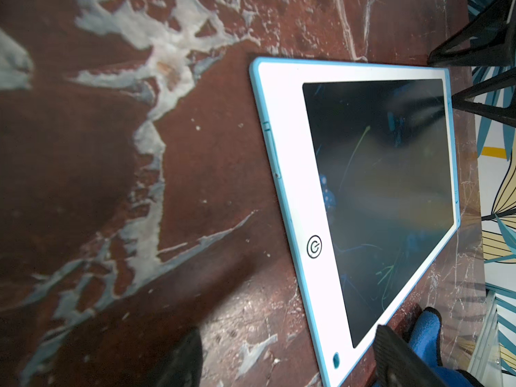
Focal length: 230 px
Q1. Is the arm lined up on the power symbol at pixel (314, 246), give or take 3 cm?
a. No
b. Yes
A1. b

